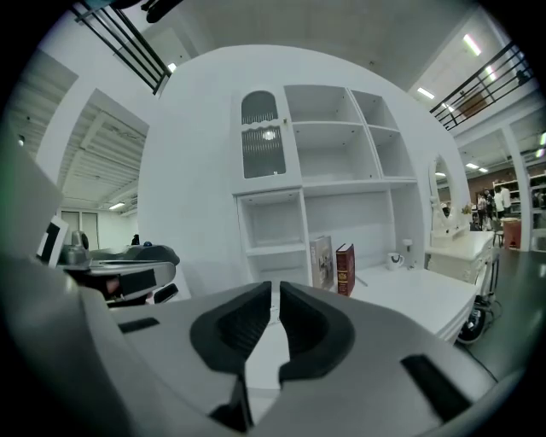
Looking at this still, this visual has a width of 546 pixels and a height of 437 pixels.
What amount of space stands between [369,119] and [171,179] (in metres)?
1.620

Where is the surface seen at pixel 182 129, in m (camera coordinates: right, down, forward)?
(-0.812, -0.780, 0.852)

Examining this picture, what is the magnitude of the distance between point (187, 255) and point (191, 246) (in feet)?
0.287

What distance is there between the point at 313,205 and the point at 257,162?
1.418 feet

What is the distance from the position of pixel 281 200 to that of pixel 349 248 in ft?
1.337

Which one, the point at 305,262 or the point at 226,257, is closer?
the point at 305,262

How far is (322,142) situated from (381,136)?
0.398m

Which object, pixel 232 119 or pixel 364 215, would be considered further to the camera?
pixel 364 215

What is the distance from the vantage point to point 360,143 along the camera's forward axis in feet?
1.934

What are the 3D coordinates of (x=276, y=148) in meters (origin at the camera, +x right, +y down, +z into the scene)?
(0.006, -0.311, 0.530)

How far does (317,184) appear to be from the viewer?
528mm

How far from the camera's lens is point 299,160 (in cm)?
78.2

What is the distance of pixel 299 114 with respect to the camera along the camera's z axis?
78.8 centimetres

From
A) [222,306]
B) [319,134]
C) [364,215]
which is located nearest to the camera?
[222,306]

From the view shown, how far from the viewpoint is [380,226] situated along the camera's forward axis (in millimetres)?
747

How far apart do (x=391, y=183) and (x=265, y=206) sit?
2.401 ft

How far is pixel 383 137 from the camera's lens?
596 millimetres

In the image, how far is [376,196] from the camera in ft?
2.478

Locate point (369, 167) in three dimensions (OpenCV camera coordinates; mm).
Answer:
(498, -266, 566)

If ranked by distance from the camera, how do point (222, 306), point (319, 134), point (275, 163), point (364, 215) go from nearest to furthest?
point (222, 306) < point (275, 163) < point (319, 134) < point (364, 215)

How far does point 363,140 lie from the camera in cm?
55.9

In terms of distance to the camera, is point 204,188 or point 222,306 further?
point 204,188

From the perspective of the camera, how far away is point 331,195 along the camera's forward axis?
0.774 m
